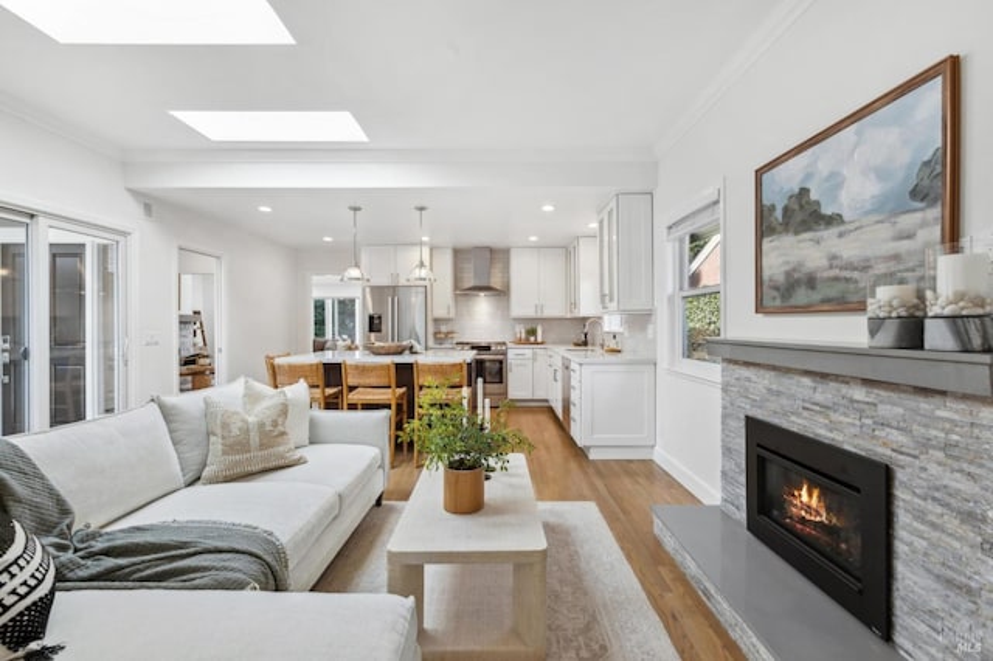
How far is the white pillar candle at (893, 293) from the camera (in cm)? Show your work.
Edge pixels: (874, 292), (917, 292)
Real span: about 13.0 cm
Span in the image = 917 - 874 = 43 px
Focal length: about 470 px
Depth = focal length * real span / span in the image = 470 * 13.0 / 43 = 142.1 cm
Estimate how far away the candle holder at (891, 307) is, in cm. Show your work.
Edge pixels: (896, 268), (896, 348)
Real span: about 24.3 cm
Span in the image = 348 - 268 = 80 px
Depth = focal length * real span / span in the image = 470 * 24.3 / 80 = 142.8 cm
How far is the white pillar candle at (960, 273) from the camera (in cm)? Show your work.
Edge pixels: (935, 273), (990, 273)
Real span: about 14.3 cm
Span in the image = 990 - 935 = 55 px
Depth = focal length * real span / span in the image = 470 * 14.3 / 55 = 122.2 cm
